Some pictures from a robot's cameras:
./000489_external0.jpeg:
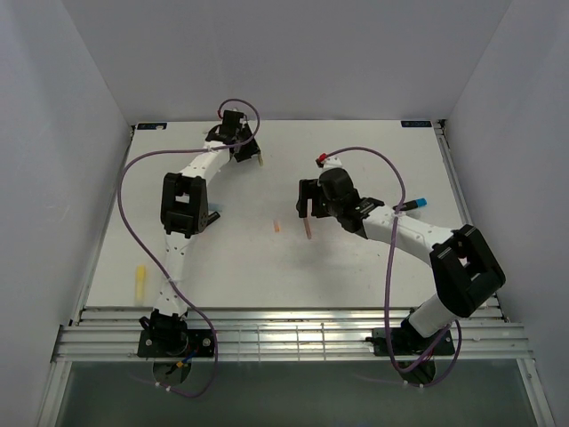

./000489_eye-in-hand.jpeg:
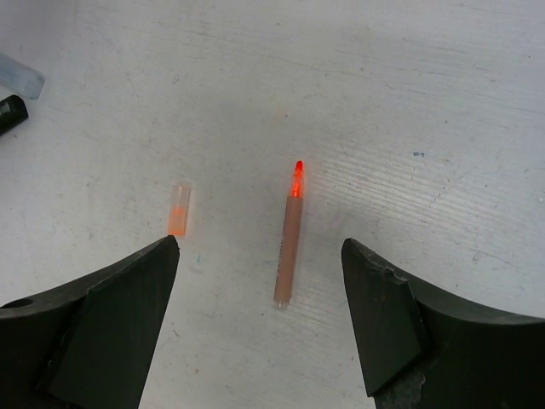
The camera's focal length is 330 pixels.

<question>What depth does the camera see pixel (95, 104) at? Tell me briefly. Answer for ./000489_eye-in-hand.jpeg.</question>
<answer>11.3 inches or so.</answer>
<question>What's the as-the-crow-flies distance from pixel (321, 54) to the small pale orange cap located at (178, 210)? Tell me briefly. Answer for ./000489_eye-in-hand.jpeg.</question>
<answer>Roughly 6.3 inches.</answer>
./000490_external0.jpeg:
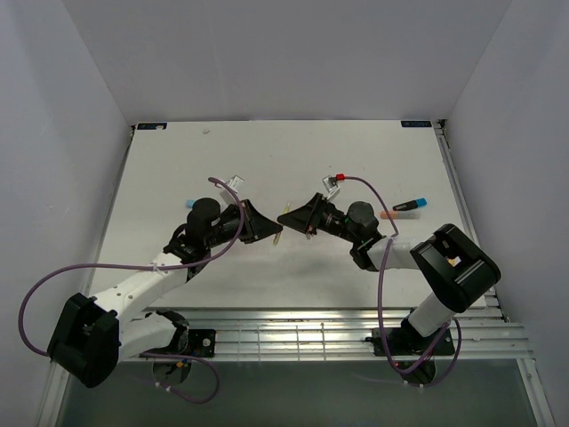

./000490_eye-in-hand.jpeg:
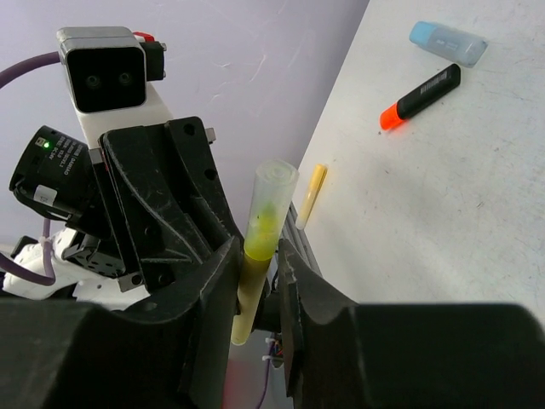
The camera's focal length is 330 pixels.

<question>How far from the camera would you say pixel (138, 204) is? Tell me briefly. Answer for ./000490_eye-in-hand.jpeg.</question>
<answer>The camera is 7.7 inches from pixel (138, 204).</answer>
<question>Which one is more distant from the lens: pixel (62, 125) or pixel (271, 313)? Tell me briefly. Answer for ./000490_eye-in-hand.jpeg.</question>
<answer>The farther one is pixel (62, 125).</answer>
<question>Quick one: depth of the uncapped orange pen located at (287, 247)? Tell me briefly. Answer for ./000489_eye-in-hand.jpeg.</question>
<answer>Around 9.3 inches.</answer>
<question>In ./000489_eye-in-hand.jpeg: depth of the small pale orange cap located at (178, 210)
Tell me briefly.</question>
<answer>Close to 10.4 inches.</answer>
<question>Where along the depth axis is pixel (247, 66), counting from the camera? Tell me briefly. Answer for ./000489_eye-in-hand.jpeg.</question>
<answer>About 10.1 inches.</answer>
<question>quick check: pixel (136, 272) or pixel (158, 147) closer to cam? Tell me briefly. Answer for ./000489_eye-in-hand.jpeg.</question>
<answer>Pixel (136, 272) is in front.</answer>
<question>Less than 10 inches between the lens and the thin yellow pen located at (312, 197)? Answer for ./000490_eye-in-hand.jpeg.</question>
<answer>no</answer>
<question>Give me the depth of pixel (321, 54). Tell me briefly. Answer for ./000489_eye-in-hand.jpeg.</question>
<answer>The camera is 9.5 inches from pixel (321, 54).</answer>
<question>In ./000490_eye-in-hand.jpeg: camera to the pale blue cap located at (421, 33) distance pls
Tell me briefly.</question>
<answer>14.5 inches from the camera.</answer>
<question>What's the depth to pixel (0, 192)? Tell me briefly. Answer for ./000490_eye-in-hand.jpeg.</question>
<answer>Close to 26.6 inches.</answer>
